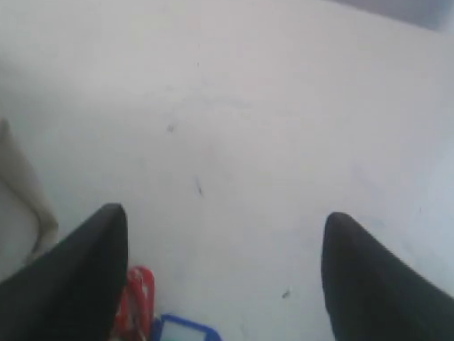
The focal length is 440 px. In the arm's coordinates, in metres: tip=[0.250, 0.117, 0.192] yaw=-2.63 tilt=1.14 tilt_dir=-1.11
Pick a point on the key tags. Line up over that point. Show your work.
Key tags: pixel (168, 335)
Where the gripper would land: below the image
Offset right in the image ~ -0.010 m
Offset up in the image ~ 0.043 m
Image right, in the arm's axes = (cos(yaw), sin(yaw)) = (cos(-2.63), sin(-2.63)) = (-0.872, -0.490)
Image up, in the arm's axes = (-sin(yaw), cos(yaw)) = (0.490, -0.872)
Move = offset right * image right + offset up * image up = -0.010 * (-0.872, -0.490) + 0.043 * (0.490, -0.872) = (0.030, -0.033) m
Target = tip + move = (0.250, 0.117) + (0.030, -0.033) = (0.280, 0.084) m
Length of the move = sqrt(0.030**2 + (-0.033)**2) = 0.045 m
Lined up before the move (within 0.02 m)? 0.045 >= 0.02, so no
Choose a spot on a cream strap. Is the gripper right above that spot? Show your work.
Cream strap: pixel (17, 180)
Where the gripper would land: below the image
Offset right in the image ~ -0.115 m
Offset up in the image ~ 0.108 m
Image right, in the arm's axes = (cos(yaw), sin(yaw)) = (cos(-2.63), sin(-2.63)) = (-0.872, -0.490)
Image up, in the arm's axes = (-sin(yaw), cos(yaw)) = (0.490, -0.872)
Move = offset right * image right + offset up * image up = -0.115 * (-0.872, -0.490) + 0.108 * (0.490, -0.872) = (0.153, -0.038) m
Target = tip + move = (0.250, 0.117) + (0.153, -0.038) = (0.403, 0.079) m
Length of the move = sqrt(0.153**2 + (-0.038)**2) = 0.158 m
Lined up (within 0.02 m)? 0.158 >= 0.02, so no
